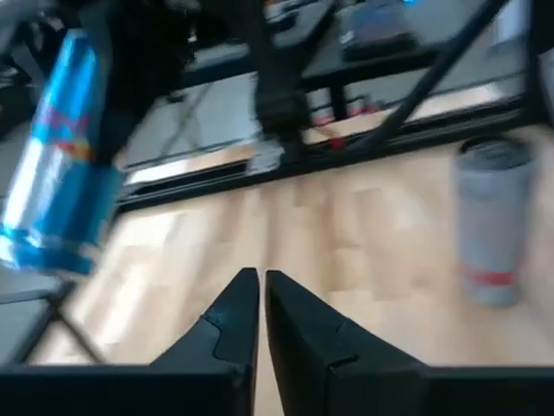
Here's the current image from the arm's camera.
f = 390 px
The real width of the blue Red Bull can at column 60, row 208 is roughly 5.3 cm.
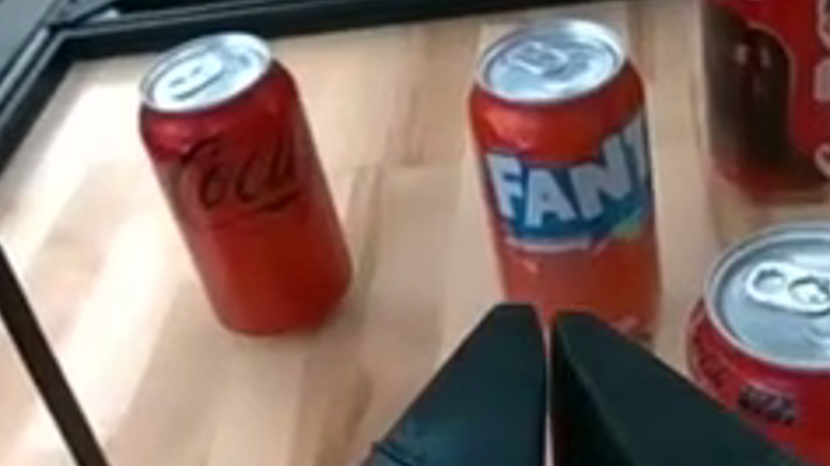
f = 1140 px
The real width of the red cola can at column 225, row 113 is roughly 6.1 cm.
